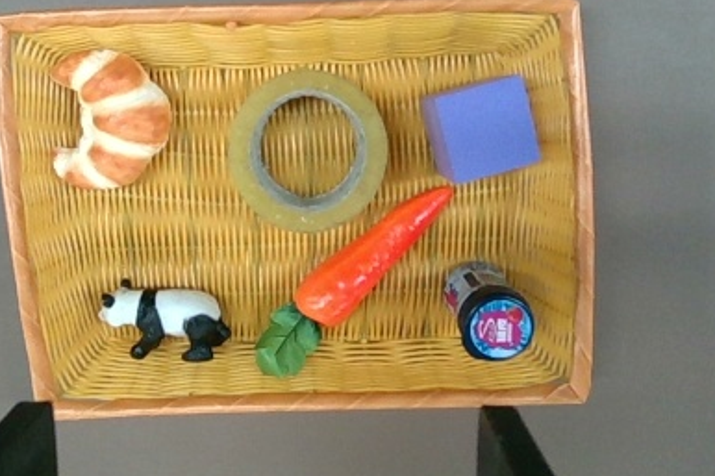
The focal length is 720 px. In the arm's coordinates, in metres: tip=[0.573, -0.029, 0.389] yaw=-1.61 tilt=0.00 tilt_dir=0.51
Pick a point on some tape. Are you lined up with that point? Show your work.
Tape: at (306, 147)
Where the gripper would land: (298, 224)
Offset right in the picture ~ 0.006 m
Offset up in the picture ~ 0.052 m
Picture right, in the arm's axes = (cos(yaw), sin(yaw)) = (cos(-1.61), sin(-1.61)) = (-0.039, -0.999)
Picture up, in the arm's axes = (-sin(yaw), cos(yaw)) = (0.999, -0.039)
Move = offset right * picture right + offset up * picture up = 0.006 * (-0.039, -0.999) + 0.052 * (0.999, -0.039) = (0.052, -0.008) m
Goal = tip + move = (0.573, -0.029) + (0.052, -0.008) = (0.625, -0.037) m
Distance to move = sqrt(0.052**2 + (-0.008)**2) = 0.053 m
Lined up (within 0.02 m)? 0.053 >= 0.02, so no
